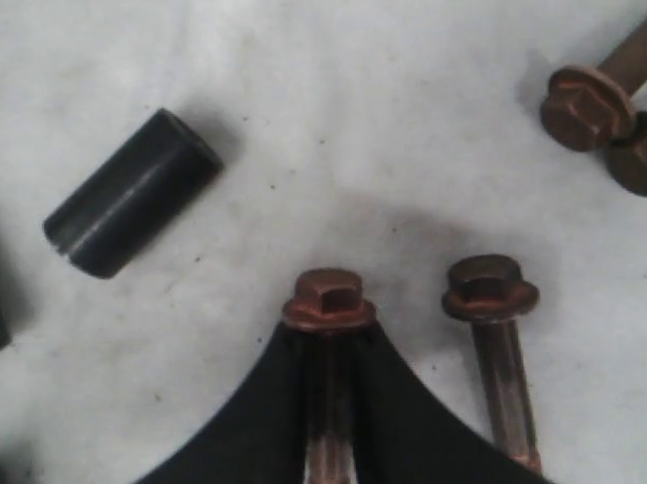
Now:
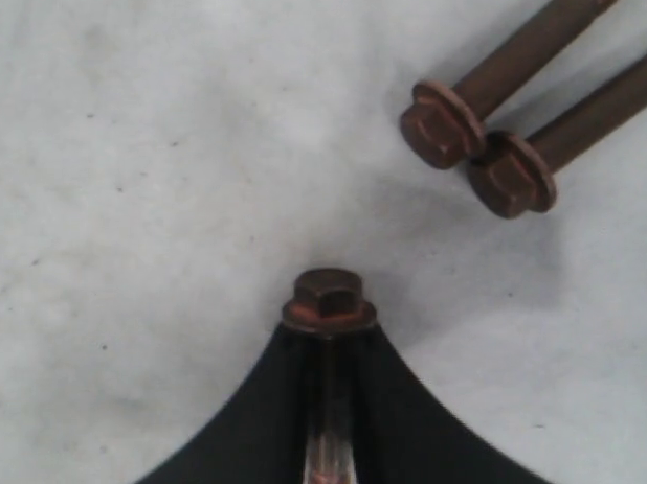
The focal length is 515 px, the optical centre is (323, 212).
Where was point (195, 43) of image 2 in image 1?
[341, 44]
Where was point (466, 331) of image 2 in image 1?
[605, 315]
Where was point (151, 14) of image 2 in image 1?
[301, 19]
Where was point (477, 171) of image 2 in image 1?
[619, 153]
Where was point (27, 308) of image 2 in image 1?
[189, 304]
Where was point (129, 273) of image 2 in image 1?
[281, 267]
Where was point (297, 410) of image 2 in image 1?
on the gripper
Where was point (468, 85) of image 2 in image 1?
[608, 68]
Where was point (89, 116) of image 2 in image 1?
[245, 119]
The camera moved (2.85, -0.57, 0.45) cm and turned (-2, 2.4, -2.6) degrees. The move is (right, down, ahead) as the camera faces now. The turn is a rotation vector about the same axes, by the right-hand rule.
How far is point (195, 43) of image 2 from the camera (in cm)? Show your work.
In image 1: (341, 44)
Lens distortion: small
Without the rotation = (341, 44) rotated by (2, -2.4, 2.6) degrees = (328, 25)
Parallax in x = 328 - 195 = 133 px
Pixels from centre = 328 - 323 = 5 px
Depth = (focal length * move right - pixels from centre * move ahead) / parallax = (515 * 2.85 - 5 * 0.45) / 133 = (1467.75 - 2.25) / 133 = 1465.5 / 133 = 11.0 cm
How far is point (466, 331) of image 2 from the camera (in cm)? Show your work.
In image 1: (605, 315)
Lens distortion: small
Without the rotation = (605, 315) rotated by (2, -2.4, 2.6) degrees = (571, 306)
Parallax in x = 571 - 466 = 105 px
Pixels from centre = 571 - 323 = 248 px
Depth = (focal length * move right - pixels from centre * move ahead) / parallax = (515 * 2.85 - 248 * 0.45) / 105 = (1467.75 - 111.6) / 105 = 1356.15 / 105 = 12.9 cm
